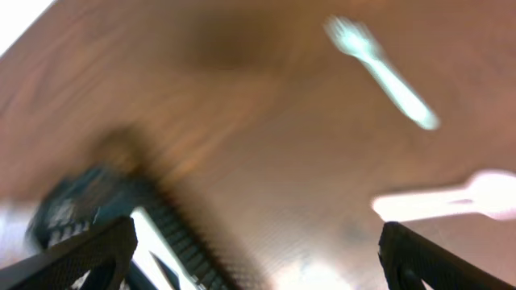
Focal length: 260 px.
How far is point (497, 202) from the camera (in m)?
0.298
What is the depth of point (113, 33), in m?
0.387
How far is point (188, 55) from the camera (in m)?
0.367
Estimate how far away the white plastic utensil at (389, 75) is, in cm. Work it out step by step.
Real size ≈ 18.9 cm
Opposite edges: (331, 17), (439, 124)
Size in the image = √((439 − 331)² + (124 − 17)²) = 152 px
Distance = focal length × real size / size in the image = 260 × 18.9 / 152 = 32.3 cm
